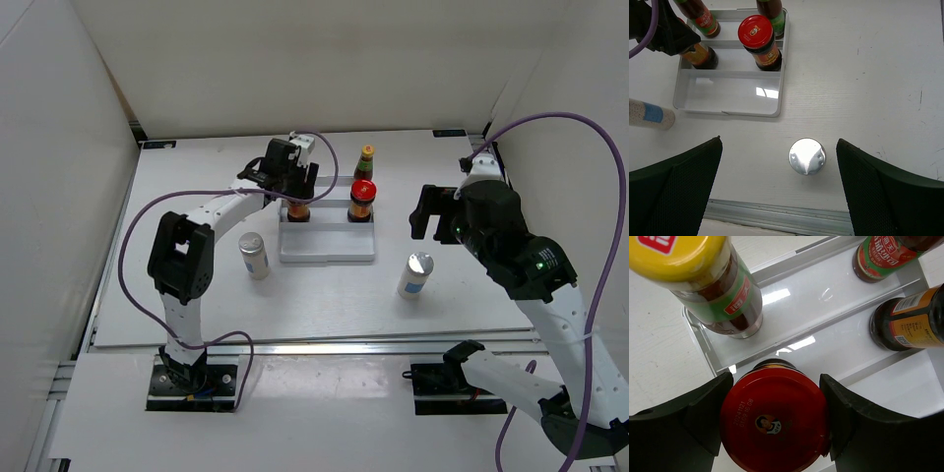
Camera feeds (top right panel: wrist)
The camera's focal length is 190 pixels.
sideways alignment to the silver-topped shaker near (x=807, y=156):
Right: 38 mm
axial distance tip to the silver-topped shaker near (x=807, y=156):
62 mm
